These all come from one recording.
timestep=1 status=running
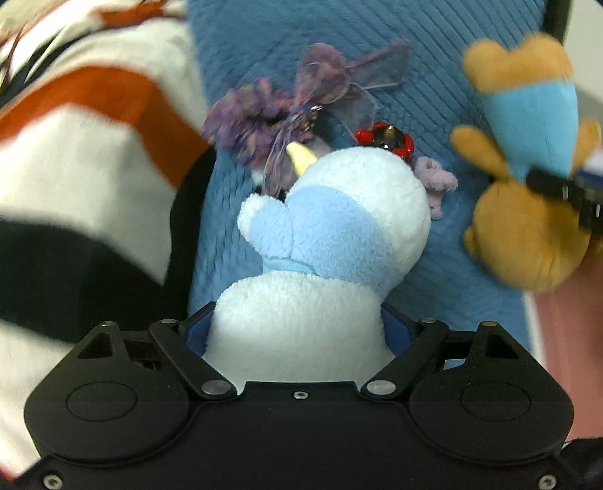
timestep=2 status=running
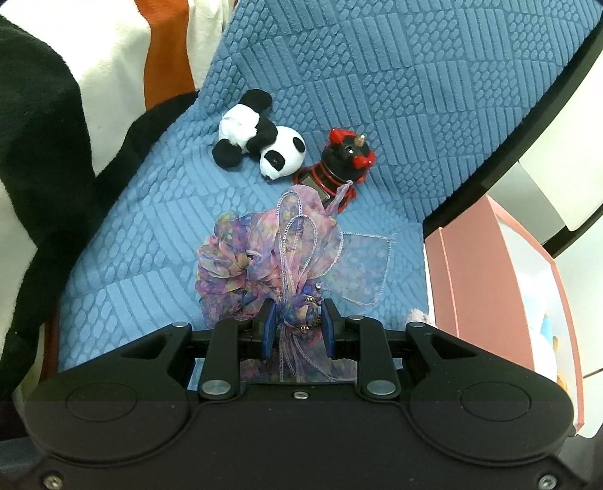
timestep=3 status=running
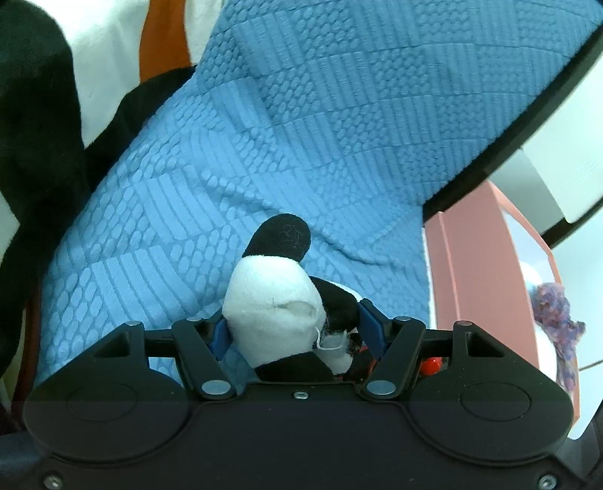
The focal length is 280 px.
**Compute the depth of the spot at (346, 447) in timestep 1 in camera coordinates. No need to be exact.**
0.04 m.

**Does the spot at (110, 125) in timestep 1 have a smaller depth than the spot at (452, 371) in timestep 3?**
No.

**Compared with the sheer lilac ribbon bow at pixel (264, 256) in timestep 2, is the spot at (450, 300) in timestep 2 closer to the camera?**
No.

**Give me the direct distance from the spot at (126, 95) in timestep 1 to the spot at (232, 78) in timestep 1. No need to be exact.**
0.12 m.

